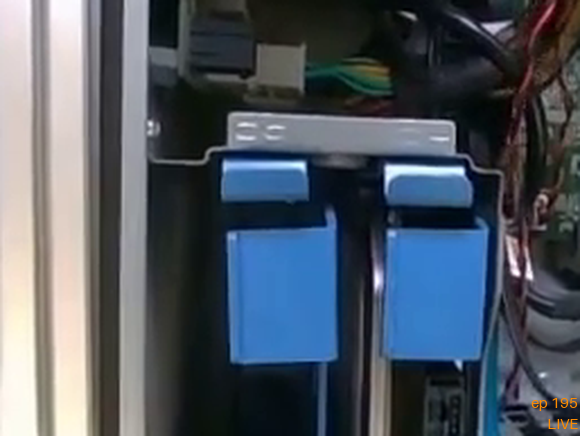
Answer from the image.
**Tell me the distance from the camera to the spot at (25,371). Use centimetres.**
From where the picture was taken, the spot at (25,371) is about 33.1 cm away.

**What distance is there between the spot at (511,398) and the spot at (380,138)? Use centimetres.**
Between the spot at (511,398) and the spot at (380,138), the distance is 17.7 cm.

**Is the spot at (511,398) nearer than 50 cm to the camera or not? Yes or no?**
yes

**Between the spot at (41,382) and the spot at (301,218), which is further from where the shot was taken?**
Measured from the camera, the farther of the spot at (301,218) and the spot at (41,382) is the spot at (41,382).

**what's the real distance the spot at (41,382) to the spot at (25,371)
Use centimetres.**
The spot at (41,382) and the spot at (25,371) sit about 0.7 cm from each other.

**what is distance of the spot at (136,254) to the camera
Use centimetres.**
The distance from the camera to the spot at (136,254) is 16.1 cm.

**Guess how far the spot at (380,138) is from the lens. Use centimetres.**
From the lens, the spot at (380,138) is about 17.2 cm away.

